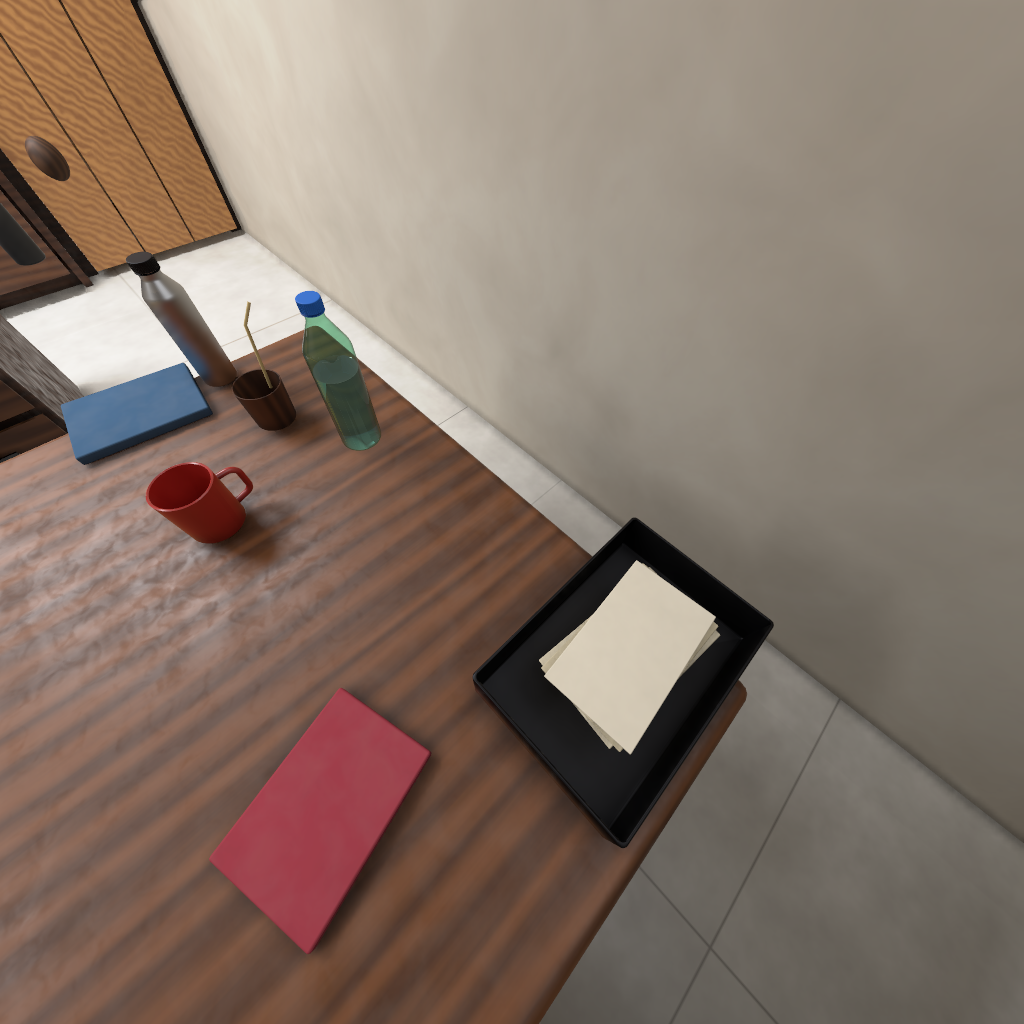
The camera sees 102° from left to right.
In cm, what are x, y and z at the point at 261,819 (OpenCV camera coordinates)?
(-30.5, 37.4, 50.2)

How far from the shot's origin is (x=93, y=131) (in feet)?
6.845

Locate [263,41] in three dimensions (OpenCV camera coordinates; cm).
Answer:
(-89.1, -168.6, 148.1)

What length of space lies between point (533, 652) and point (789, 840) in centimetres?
110.7

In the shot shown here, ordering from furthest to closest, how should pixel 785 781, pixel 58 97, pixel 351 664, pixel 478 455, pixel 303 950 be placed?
pixel 58 97 > pixel 478 455 > pixel 785 781 > pixel 351 664 > pixel 303 950

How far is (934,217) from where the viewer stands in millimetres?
606

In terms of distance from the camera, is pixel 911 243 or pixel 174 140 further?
pixel 174 140

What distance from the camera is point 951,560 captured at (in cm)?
85.6

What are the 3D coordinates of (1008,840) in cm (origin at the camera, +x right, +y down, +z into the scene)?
(137.2, 90.8, 114.3)

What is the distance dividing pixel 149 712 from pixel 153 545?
0.284 m

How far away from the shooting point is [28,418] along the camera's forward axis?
1.314 metres

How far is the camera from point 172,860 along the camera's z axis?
49.3 centimetres

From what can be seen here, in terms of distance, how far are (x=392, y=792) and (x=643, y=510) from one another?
1.202 meters

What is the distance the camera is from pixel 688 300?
0.933 meters

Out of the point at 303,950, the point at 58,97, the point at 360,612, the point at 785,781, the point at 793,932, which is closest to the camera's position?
the point at 303,950

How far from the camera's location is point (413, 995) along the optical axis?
17.37 inches

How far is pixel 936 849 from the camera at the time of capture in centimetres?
112.6

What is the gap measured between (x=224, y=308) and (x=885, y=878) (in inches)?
141.00

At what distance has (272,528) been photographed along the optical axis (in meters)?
0.739

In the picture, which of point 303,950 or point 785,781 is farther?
point 785,781

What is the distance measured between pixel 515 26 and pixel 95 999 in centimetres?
163.9

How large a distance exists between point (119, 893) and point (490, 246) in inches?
60.44
